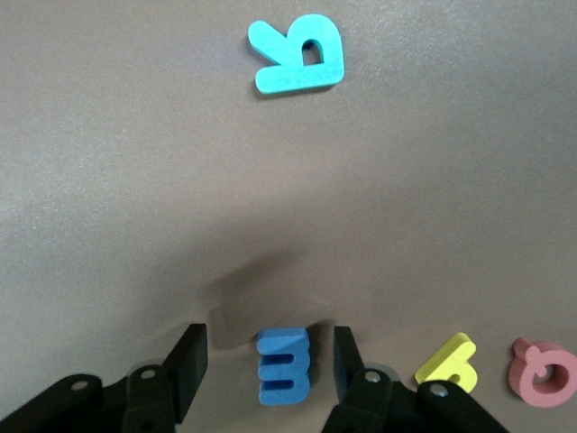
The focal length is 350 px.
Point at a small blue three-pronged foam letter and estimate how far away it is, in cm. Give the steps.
Pixel: (284, 366)
Opposite edges: (283, 328), (283, 405)
Apparent span = 405 - 328 = 77 px
True span: about 3.8 cm
Depth = focal length * true span / apparent span = 350 * 3.8 / 77 = 17.3 cm
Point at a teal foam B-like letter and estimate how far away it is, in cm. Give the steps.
Pixel: (299, 53)
Opposite edges: (266, 57), (342, 47)
Apparent span = sqrt((342 - 266)^2 + (57 - 47)^2) = 77 px
True span: about 2.9 cm
Depth = focal length * true span / apparent span = 350 * 2.9 / 77 = 13.2 cm
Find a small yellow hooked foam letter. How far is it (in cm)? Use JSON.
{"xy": [446, 363], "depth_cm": 16.6}
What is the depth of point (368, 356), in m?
0.171
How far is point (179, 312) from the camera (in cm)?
15.9
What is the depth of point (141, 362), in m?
0.163
